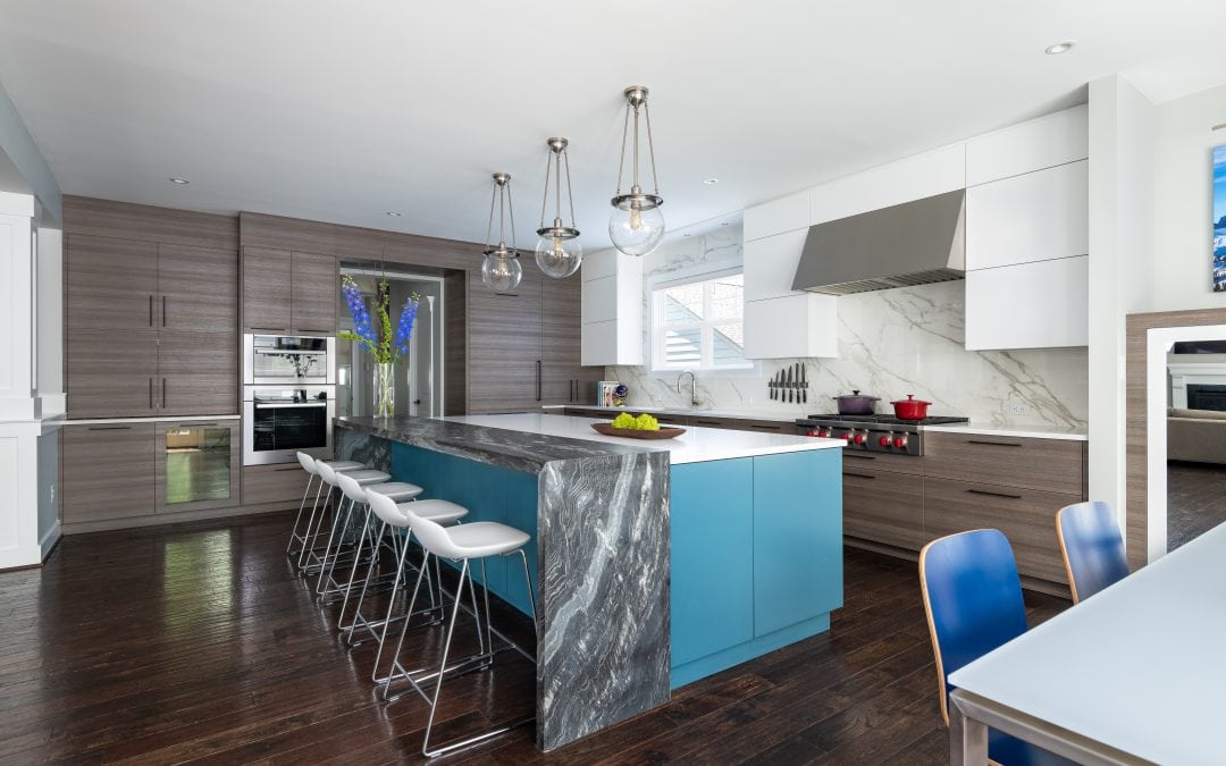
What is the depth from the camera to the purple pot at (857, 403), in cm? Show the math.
Edge pixels: (834, 399), (880, 399)
Physical size parallel to the image plane: about 32.0 cm
Size in the image = 880 - 834 = 46 px
Focal length: about 650 px
Distance = focal length * physical size / size in the image = 650 * 32.0 / 46 = 452.2 cm
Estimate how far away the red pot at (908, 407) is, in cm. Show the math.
Edge pixels: (891, 402), (931, 404)
Physical size parallel to the image plane: about 24.8 cm
Size in the image = sqrt((931 - 891)^2 + (404 - 402)^2) = 40 px
Distance = focal length * physical size / size in the image = 650 * 24.8 / 40 = 403.0 cm
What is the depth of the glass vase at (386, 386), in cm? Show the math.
Edge pixels: (385, 362), (384, 417)
Physical size parallel to the image plane: about 35.5 cm
Size in the image = sqrt((385 - 384)^2 + (417 - 362)^2) = 55 px
Distance = focal length * physical size / size in the image = 650 * 35.5 / 55 = 419.5 cm
